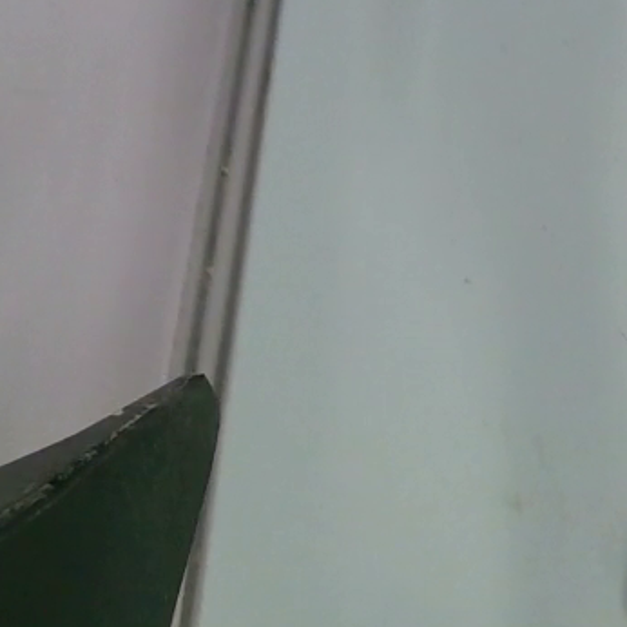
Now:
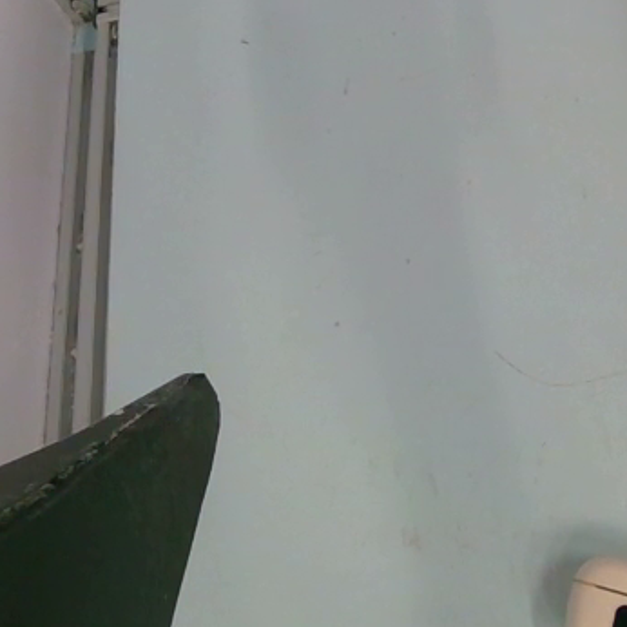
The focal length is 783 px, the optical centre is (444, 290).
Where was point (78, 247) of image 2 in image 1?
[225, 171]
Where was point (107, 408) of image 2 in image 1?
[238, 329]
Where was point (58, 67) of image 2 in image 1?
out of view
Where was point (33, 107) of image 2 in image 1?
[198, 30]
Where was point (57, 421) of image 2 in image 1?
[188, 332]
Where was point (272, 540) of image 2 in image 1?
[379, 479]
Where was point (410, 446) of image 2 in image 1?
[523, 412]
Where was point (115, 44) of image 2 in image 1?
out of view
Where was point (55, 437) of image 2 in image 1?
[185, 348]
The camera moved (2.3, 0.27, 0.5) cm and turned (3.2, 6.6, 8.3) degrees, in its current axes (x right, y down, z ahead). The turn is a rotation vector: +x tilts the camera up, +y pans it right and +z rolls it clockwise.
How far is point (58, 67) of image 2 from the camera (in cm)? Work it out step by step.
Same point in image 1: out of view, so can't triangulate
Depth by eye ≈ 60.1 cm
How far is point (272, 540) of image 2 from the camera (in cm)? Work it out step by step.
Same point in image 1: (379, 479)
Lens distortion: small
Without the rotation = (379, 479) rotated by (-3.2, -6.6, -8.3) degrees = (318, 543)
Parallax in x = 318 - 272 = 46 px
Pixels from centre = 318 - 444 = -126 px
Depth = (focal length × move right - pixels from centre × move ahead) / parallax = (783 × 2.3 - (-126) × 0.5) / 46 = (1800.9 - (-63)) / 46 = 1863.9 / 46 = 40.5 cm
